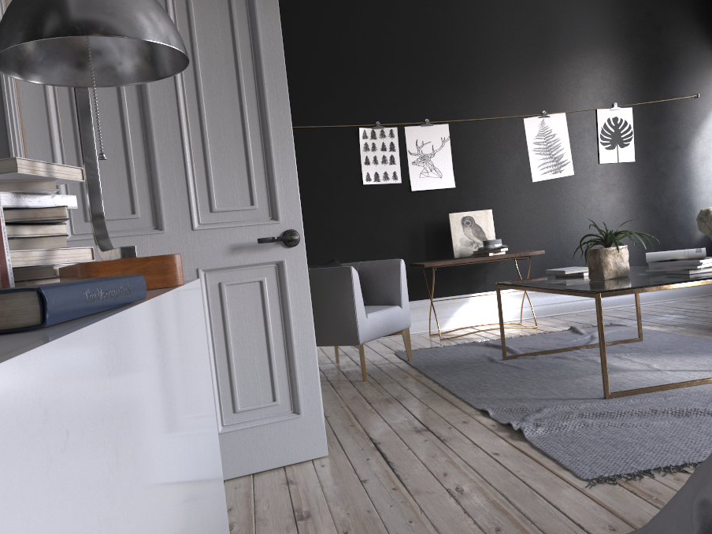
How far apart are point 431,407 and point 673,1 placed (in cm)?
591

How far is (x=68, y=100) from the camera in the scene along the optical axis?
8.94 feet

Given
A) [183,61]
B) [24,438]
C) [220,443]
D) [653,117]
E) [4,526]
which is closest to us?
[4,526]

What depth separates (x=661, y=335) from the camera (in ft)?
17.5

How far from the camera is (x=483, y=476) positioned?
264 centimetres

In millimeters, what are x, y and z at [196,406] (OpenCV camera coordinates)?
(-271, 236, 1186)

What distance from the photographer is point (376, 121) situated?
22.8 feet

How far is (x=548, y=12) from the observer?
7233 millimetres

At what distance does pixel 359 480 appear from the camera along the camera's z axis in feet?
9.15

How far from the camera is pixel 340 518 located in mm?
2388

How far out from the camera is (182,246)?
2871mm

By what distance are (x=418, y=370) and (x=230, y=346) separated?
226 centimetres

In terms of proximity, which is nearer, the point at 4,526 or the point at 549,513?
the point at 4,526

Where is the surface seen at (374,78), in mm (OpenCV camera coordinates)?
(184, -1867, 6946)

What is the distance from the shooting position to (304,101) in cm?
684

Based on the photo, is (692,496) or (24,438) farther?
(692,496)

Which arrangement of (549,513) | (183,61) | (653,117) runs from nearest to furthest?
(183,61)
(549,513)
(653,117)

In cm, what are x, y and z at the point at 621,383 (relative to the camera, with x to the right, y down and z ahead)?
(149, 65, 389)

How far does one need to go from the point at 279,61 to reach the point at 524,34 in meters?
4.86

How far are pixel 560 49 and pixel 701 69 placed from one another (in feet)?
5.34

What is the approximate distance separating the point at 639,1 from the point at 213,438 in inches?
294

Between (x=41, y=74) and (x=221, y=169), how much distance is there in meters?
1.63

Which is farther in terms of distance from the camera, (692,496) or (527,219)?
(527,219)
